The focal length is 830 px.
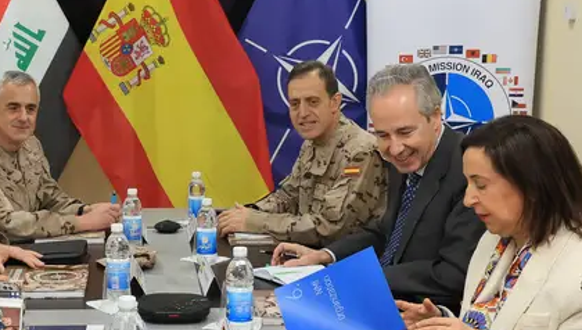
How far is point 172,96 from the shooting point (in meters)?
4.93

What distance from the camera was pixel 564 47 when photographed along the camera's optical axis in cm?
447

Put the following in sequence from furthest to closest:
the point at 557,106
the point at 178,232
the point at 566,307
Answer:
the point at 557,106 > the point at 178,232 > the point at 566,307

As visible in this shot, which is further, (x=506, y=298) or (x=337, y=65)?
(x=337, y=65)

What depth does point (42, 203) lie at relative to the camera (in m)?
3.96

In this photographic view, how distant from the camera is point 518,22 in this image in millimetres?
4594

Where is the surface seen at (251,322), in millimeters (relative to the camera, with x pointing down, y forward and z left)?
(435, 2282, 111)

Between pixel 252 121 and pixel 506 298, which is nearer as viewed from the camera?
pixel 506 298

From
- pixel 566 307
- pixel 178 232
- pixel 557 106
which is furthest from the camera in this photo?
pixel 557 106

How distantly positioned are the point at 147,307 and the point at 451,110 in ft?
8.96

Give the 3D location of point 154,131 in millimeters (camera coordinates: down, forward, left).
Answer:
(-205, 4927, 821)

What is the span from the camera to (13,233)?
11.1ft

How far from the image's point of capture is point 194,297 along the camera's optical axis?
2.45 metres

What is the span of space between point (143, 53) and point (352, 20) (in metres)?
1.25

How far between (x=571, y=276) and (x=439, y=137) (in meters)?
1.01

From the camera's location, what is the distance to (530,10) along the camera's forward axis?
4583 millimetres

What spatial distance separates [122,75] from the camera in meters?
4.91

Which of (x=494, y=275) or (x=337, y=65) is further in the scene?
(x=337, y=65)

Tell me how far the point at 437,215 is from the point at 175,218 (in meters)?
1.54

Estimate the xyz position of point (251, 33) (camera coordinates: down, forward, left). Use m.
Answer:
(-0.79, 5.12, 0.25)

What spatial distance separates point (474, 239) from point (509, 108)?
2.14m

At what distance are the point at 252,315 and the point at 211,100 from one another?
2751mm

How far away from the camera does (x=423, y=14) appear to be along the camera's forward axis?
4.67 meters
